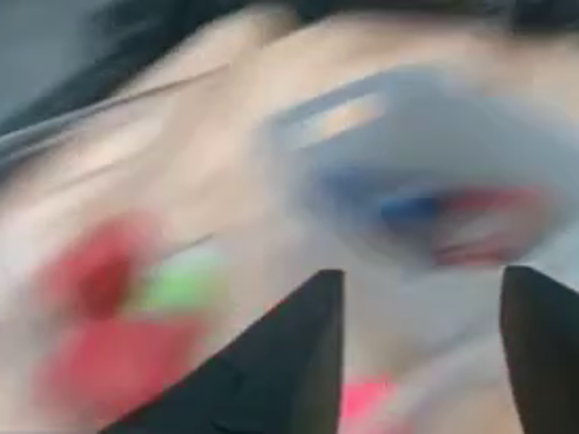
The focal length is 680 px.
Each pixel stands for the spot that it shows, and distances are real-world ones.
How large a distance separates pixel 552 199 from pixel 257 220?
0.649 feet

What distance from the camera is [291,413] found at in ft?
0.215

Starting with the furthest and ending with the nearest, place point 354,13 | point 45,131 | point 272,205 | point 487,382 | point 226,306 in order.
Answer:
point 354,13
point 45,131
point 272,205
point 226,306
point 487,382

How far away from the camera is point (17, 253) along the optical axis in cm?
47.3

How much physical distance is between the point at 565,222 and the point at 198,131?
32.0 centimetres

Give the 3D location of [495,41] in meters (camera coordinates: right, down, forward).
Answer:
(0.225, -0.192, 0.714)

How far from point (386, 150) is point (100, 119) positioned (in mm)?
283

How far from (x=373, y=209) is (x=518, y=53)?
1.177 feet

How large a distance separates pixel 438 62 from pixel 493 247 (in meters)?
0.344

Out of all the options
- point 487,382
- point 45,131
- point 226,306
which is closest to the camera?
point 487,382

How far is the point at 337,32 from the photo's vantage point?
2.527 feet

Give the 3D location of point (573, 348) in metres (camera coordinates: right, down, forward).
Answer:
(0.033, 0.015, 0.075)

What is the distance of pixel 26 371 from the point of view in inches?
15.16

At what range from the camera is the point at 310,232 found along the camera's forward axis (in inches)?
15.90

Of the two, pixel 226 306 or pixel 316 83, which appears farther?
pixel 316 83

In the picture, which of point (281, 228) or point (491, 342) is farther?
point (281, 228)

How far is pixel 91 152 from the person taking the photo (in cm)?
58.1

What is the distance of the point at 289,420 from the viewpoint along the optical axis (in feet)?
0.212

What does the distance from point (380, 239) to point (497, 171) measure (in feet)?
0.310

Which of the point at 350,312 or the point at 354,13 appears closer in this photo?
the point at 350,312

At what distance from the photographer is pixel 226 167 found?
1.784 ft

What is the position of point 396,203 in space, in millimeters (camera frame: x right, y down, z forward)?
(68, -9, 424)

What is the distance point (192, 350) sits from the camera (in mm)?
381
